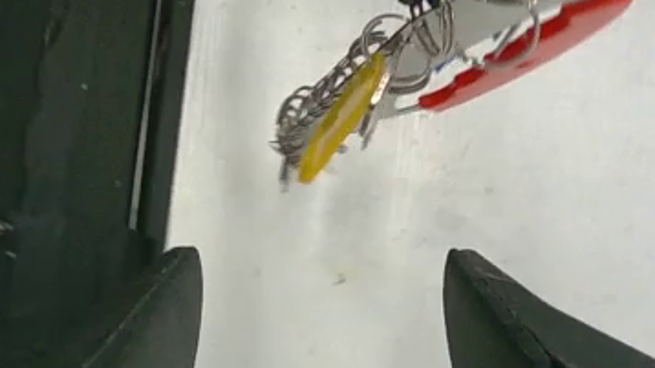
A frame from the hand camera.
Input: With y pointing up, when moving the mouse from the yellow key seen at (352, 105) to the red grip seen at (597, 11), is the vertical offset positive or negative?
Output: positive
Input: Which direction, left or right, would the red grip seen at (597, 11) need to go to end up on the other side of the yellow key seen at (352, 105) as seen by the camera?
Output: left
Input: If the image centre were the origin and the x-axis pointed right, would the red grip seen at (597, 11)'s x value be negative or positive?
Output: positive
